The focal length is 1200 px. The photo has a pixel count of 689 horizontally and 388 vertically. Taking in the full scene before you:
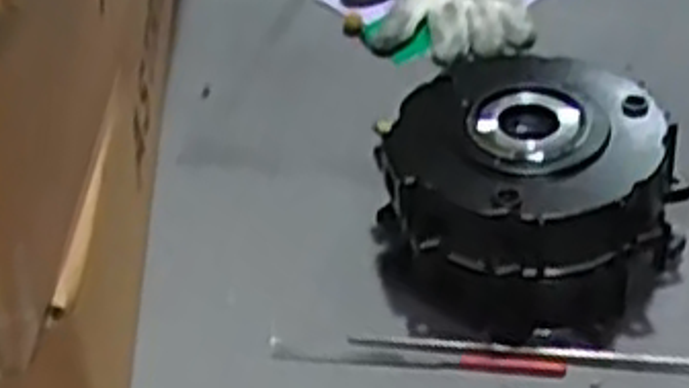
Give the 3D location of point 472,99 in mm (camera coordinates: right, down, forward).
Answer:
(80, -59, 747)

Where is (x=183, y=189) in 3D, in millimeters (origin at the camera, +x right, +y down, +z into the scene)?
(-113, -3, 857)

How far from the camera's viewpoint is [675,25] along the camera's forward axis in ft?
3.26

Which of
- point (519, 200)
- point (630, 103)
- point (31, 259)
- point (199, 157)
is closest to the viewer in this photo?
point (31, 259)

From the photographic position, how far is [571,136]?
28.74 inches

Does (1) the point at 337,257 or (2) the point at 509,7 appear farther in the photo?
(2) the point at 509,7

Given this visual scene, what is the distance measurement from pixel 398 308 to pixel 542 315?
0.304 feet

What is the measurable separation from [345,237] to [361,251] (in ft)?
0.06

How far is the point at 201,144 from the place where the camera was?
2.993 ft

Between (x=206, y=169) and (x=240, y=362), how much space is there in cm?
20.8

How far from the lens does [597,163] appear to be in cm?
69.4

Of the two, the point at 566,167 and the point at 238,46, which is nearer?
the point at 566,167

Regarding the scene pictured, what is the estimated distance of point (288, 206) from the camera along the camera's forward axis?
33.30 inches

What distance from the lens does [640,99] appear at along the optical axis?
29.37 inches

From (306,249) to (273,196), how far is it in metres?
0.07

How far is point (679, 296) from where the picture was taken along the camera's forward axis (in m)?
0.75

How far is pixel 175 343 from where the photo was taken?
722mm

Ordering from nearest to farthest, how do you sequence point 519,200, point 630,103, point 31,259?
point 31,259 < point 519,200 < point 630,103

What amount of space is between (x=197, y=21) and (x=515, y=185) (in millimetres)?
395

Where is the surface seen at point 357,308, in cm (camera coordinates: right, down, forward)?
(0.9, 7.2, 75.5)

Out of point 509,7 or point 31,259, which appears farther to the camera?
point 509,7

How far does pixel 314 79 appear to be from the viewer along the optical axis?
957mm

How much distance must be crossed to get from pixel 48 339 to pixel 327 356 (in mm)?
210
